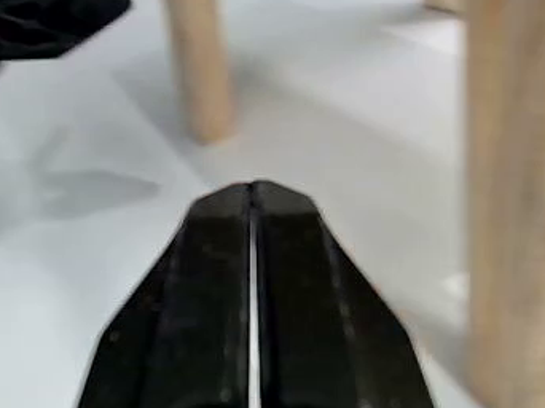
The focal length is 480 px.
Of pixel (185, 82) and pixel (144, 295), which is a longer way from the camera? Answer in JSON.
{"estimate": "pixel (185, 82)"}
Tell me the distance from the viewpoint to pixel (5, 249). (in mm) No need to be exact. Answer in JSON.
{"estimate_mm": 216}
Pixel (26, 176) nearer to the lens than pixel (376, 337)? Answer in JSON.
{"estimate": false}
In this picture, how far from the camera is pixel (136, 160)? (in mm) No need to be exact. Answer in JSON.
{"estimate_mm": 251}
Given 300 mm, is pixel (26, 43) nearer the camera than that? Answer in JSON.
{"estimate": true}
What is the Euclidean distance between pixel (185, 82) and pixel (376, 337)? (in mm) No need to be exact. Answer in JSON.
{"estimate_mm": 201}
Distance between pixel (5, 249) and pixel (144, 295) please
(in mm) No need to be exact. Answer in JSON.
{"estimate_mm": 183}
